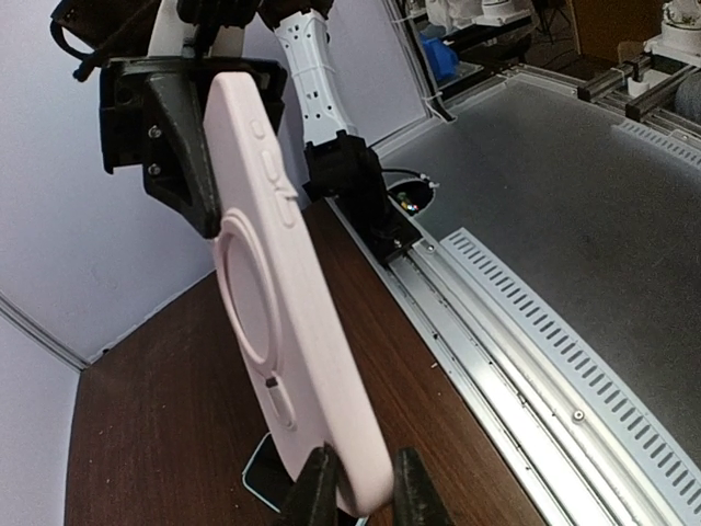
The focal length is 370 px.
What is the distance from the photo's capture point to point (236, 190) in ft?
0.358

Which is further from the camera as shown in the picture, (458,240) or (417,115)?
(417,115)

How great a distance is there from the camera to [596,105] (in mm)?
523

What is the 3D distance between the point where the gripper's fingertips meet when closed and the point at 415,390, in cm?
27.8

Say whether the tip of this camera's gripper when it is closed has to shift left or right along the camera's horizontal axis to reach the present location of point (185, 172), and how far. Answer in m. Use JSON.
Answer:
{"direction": "left", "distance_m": 0.071}

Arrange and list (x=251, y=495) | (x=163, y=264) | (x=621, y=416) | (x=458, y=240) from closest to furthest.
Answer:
(x=621, y=416), (x=251, y=495), (x=458, y=240), (x=163, y=264)

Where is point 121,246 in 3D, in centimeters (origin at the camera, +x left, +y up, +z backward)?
(48.1, 5.7, -63.4)

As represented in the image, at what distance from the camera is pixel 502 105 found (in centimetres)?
63.7

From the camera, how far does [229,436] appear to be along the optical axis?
0.411 m

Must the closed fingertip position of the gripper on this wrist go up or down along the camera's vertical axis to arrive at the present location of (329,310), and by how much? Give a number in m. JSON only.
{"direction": "up", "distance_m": 0.044}

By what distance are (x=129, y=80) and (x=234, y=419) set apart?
40.4 cm

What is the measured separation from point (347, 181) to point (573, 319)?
309 mm

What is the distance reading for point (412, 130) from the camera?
69.6cm

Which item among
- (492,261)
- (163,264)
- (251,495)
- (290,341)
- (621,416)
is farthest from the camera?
(163,264)

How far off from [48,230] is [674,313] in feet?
3.202

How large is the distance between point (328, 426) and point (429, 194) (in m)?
0.500

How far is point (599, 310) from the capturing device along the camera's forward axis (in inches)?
12.56

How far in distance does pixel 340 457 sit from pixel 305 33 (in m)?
0.489

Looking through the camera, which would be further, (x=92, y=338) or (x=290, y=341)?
(x=92, y=338)

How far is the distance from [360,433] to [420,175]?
53.4 centimetres

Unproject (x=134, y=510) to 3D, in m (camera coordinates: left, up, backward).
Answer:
(0.322, -0.335, -0.383)

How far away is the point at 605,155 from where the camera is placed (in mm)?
444

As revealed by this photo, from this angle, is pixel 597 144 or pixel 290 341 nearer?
pixel 290 341

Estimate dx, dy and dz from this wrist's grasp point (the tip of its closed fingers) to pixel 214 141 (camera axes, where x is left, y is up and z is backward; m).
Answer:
(0.055, 0.102, -0.030)

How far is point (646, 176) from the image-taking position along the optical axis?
15.24 inches

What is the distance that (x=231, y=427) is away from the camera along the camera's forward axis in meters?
0.419

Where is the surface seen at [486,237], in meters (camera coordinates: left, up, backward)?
(-0.160, 0.047, -0.447)
